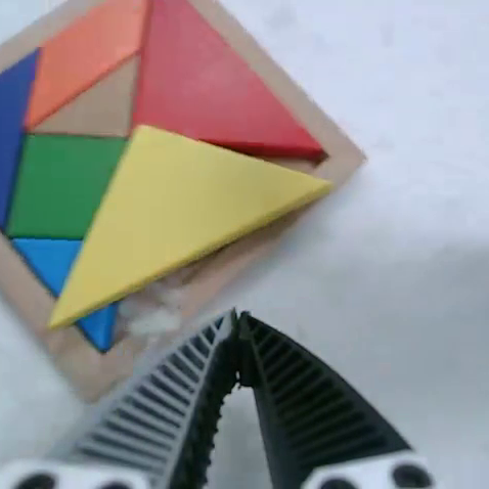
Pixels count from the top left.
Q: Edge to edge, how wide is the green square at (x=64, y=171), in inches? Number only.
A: 1.2
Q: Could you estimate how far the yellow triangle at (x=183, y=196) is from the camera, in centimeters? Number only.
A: 15.8
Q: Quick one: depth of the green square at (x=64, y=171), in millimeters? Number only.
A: 160
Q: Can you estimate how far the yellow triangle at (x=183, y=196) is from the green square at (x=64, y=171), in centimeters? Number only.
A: 4.2
